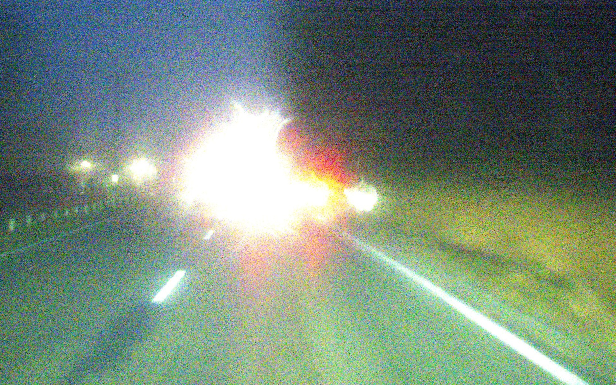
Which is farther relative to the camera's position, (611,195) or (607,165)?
(607,165)

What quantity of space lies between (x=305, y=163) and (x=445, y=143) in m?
12.1

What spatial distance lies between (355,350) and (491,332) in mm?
1812

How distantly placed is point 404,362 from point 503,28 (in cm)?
2189

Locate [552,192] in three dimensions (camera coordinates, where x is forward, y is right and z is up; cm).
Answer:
(2307, 518, -8)

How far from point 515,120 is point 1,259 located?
623 inches

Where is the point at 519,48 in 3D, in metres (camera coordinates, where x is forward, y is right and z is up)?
(26.64, 5.17, 3.37)

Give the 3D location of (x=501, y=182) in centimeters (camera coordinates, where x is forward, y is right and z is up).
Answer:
(3063, 545, 18)

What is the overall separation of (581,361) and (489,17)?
21339mm

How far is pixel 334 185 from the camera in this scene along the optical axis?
30.1 metres

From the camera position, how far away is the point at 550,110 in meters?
25.9

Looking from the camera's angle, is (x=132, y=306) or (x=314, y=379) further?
(x=132, y=306)

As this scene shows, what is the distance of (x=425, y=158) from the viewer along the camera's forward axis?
49.7 m

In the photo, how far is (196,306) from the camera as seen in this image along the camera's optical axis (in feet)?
44.8

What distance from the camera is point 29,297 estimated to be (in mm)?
14340

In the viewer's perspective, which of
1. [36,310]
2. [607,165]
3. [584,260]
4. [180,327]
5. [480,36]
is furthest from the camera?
[480,36]

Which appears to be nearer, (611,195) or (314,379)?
(314,379)

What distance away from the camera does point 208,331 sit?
1137 cm

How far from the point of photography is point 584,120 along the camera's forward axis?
2350 cm

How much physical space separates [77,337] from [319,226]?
19.1 metres

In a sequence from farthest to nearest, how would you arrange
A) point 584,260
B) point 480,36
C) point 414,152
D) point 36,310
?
1. point 414,152
2. point 480,36
3. point 584,260
4. point 36,310

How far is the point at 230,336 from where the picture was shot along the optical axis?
35.7ft

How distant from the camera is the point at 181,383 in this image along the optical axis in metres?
8.52
